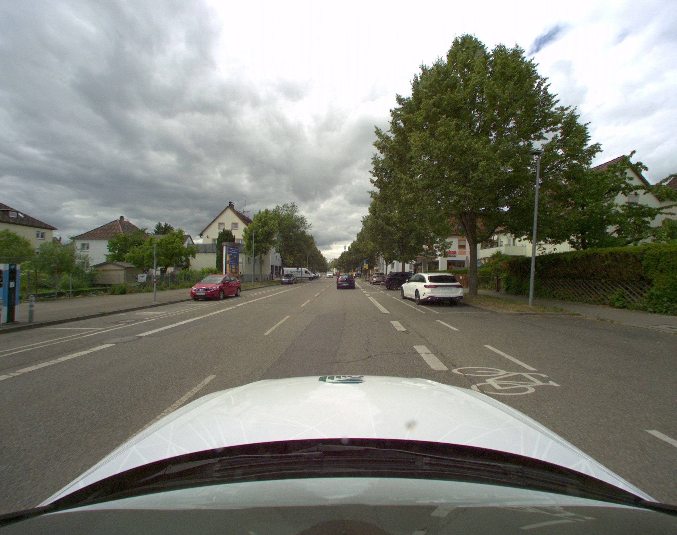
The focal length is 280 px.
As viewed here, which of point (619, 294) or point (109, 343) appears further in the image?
point (619, 294)

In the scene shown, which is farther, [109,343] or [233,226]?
[233,226]

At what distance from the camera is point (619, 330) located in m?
6.91

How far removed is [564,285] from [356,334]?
11608 mm

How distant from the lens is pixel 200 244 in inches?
1485

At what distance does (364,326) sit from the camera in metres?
7.79

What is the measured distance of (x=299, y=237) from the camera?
48.9 meters

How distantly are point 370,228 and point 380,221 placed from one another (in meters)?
1.32

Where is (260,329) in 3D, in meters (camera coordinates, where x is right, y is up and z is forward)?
(-2.13, -1.67, 7.43)

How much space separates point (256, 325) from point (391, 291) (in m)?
14.3

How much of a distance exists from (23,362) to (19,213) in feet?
210

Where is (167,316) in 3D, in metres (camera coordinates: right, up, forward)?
(-6.27, -1.78, 10.07)

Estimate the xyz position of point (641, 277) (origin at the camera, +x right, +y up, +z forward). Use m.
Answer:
(10.53, -0.35, 9.67)

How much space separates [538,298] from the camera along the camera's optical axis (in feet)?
44.1

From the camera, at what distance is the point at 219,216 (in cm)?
4138

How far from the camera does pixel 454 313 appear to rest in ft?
32.5

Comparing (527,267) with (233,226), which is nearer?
(527,267)

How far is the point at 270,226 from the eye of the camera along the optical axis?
33.2 m

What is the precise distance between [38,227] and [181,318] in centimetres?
5899

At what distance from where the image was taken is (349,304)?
13.0 metres

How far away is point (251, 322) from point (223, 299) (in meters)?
9.06

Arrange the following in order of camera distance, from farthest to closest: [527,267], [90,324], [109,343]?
1. [527,267]
2. [90,324]
3. [109,343]

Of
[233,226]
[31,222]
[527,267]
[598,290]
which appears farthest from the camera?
[31,222]
